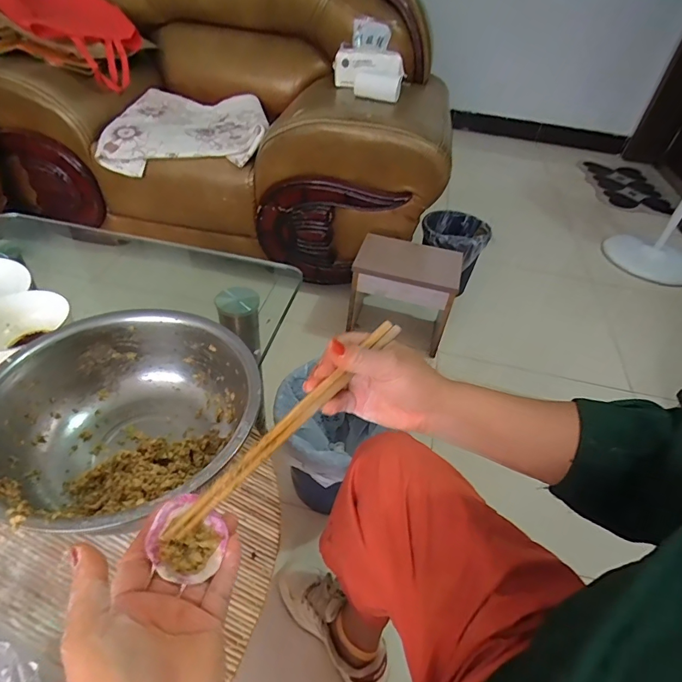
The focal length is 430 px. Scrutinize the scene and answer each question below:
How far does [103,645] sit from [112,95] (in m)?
1.590

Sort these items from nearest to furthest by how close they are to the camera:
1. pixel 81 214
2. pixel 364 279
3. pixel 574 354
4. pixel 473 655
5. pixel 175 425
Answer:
pixel 473 655
pixel 175 425
pixel 364 279
pixel 81 214
pixel 574 354

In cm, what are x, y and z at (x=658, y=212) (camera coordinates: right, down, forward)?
(152.8, -62.0, 205.8)

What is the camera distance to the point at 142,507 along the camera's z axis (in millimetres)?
369

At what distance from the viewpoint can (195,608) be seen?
28.9cm

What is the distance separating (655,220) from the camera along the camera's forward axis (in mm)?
1957

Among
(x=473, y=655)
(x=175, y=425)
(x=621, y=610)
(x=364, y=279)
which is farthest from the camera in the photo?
(x=364, y=279)

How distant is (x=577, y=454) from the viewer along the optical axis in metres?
0.374

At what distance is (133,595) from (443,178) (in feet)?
3.827

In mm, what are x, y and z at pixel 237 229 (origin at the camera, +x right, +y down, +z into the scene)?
(-327, -353, 1346)

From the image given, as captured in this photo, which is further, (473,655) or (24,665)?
(473,655)

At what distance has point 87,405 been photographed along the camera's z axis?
55.5 cm

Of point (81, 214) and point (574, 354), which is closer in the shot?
point (81, 214)

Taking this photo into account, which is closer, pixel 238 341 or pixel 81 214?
pixel 238 341

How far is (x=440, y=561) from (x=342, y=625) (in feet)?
1.130

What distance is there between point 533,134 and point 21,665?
2.943 metres

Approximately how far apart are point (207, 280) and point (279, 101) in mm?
696

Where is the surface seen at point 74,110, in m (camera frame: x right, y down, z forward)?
(-0.773, -0.669, 1.242)

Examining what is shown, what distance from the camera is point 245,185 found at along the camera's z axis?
4.124 feet

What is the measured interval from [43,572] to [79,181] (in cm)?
127.2

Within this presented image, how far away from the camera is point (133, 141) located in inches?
49.01

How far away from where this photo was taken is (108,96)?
1.344 m

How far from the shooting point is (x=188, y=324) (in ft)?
1.803
